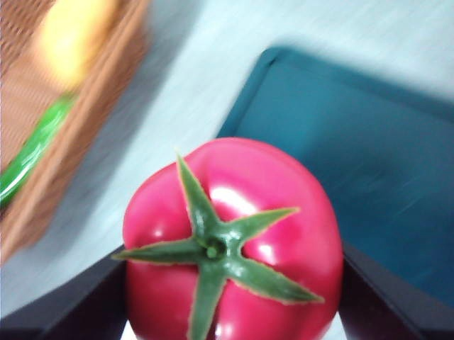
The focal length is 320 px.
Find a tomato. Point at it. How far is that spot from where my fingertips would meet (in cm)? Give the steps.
Where the fingertips would meet: at (235, 245), depth ≈ 12.3 cm
Tomato: at (246, 177), depth ≈ 8.5 cm
Forward = object depth - fingertip depth = 8.5 - 12.3 = -3.8 cm
Right of the fingertips ≈ 0.3 cm
Down from the fingertips ≈ -2.7 cm
Total distance = √(forward² + right² + down²) = √((-3.8)² + 0.3² + (-2.7)²) = 4.7 cm
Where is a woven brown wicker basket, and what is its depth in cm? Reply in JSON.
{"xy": [29, 91], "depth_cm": 32.7}
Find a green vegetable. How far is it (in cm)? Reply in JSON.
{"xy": [15, 175], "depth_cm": 27.7}
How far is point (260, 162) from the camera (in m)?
0.088
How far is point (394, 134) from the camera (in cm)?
24.8
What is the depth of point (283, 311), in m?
0.075
